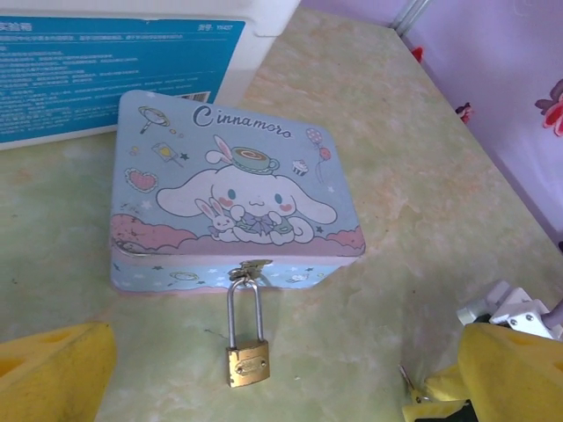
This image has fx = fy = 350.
**Between the point at <123, 333> and the point at <237, 121>, what's closest to the camera?**
point at <123, 333>

**Between the point at <463, 357> and the point at <42, 46>, what's closest to the camera?**
point at <463, 357>

**Between the point at <69, 251> and the point at <401, 390>, what's closest to the camera?**
point at <69, 251>

**How far is the point at <25, 404> from me, looking through this camera? In cm, please. Leave out the unit.**
6.5

**Roughly how far is the point at <237, 121> from the point at <69, 251> in the actual scene? In cm, please. Leave out the unit.**
15.3

**distance from the point at <25, 404> to the point at <463, 357>? In cm, please. Leave out the unit.**
10.2

